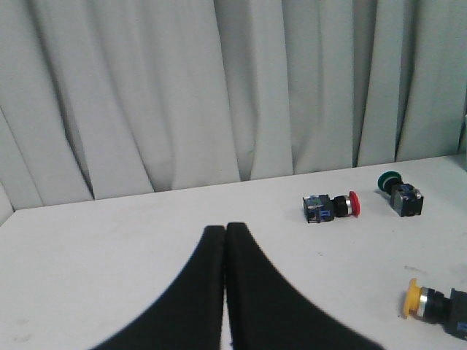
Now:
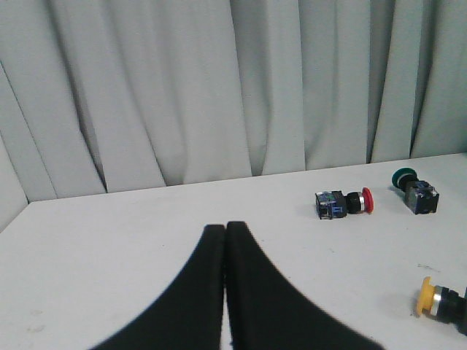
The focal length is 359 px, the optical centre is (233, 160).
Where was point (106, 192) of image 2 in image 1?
[94, 199]
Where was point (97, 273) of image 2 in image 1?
[84, 282]
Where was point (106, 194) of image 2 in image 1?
[93, 201]
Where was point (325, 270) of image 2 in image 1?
[314, 274]
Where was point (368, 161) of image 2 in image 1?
[354, 165]
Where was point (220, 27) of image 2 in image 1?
[206, 33]
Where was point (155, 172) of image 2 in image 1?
[142, 178]
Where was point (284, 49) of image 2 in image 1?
[270, 55]
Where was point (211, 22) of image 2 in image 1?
[197, 28]
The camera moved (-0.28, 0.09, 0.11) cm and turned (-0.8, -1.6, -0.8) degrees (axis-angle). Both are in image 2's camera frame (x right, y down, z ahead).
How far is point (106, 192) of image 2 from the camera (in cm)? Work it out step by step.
Match in image 1: (94, 199)
Lens distortion: small
Corrected for the turn = (94, 199) rotated by (0.8, 1.6, 0.8) degrees = (105, 192)
Disparity in x = 105 - 106 = -1 px, too small to triangulate
Depth ≈ 64.7 cm
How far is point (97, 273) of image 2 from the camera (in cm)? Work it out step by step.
Match in image 1: (84, 282)
Lens distortion: small
Corrected for the turn = (84, 282) rotated by (0.8, 1.6, 0.8) degrees = (95, 273)
Disparity in x = 95 - 97 = -2 px, too small to triangulate
Depth ≈ 44.3 cm
